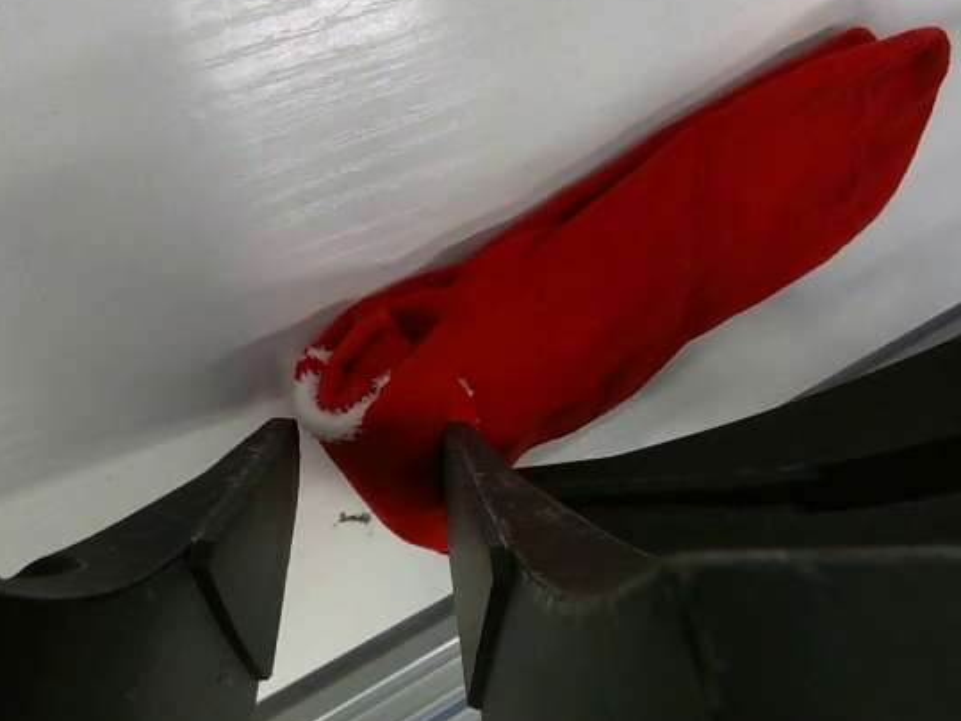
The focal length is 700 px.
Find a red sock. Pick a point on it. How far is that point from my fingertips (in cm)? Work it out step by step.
Where the fingertips would meet: pixel (368, 430), depth ≈ 14.9 cm
Red sock: pixel (523, 339), depth ≈ 17.3 cm
Ahead = object depth - fingertip depth = 17.3 - 14.9 = 2.4 cm
Right of the fingertips ≈ 3.7 cm
Down from the fingertips ≈ -2.0 cm
Total distance = sqrt(ahead^2 + right^2 + down^2) = sqrt(2.4^2 + 3.7^2 + (-2.0)^2) = 4.8 cm
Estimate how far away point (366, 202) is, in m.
0.139
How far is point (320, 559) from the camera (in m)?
0.204
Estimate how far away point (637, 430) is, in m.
0.248
